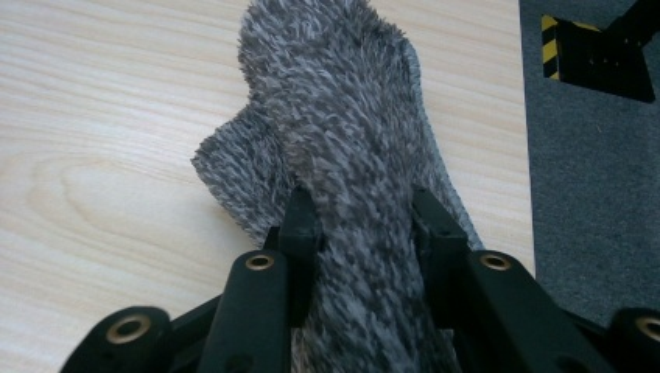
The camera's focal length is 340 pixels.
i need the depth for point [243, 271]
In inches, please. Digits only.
2.7
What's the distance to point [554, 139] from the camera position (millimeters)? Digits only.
871
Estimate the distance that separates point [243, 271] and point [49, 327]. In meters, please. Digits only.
0.109
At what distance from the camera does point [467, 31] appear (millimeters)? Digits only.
225
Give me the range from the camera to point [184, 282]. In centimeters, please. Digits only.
13.6
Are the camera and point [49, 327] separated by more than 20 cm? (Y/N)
N
